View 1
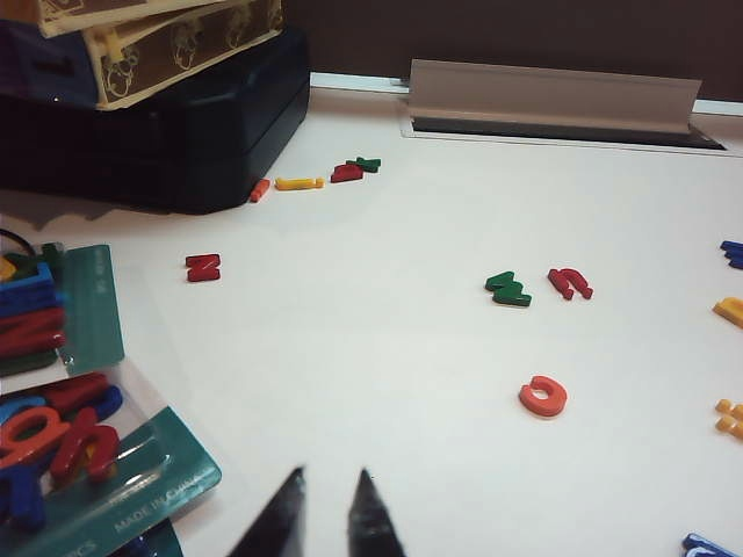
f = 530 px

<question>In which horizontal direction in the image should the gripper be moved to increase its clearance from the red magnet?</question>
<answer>left</answer>
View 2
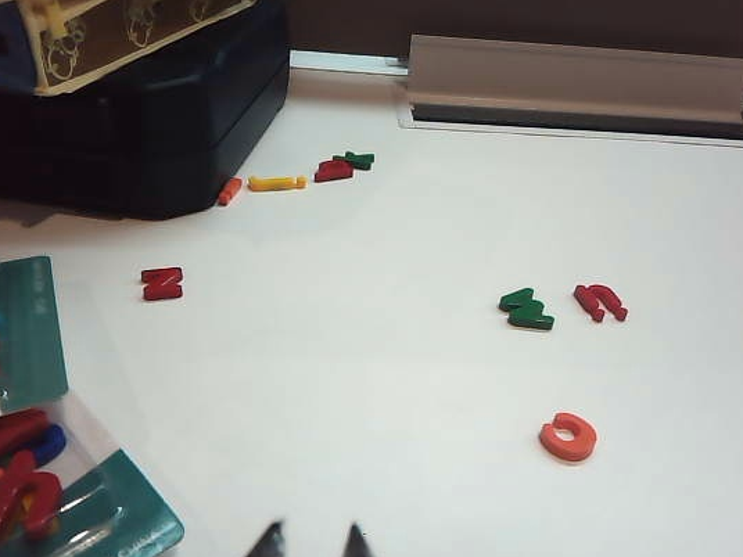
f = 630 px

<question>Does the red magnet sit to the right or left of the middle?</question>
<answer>right</answer>
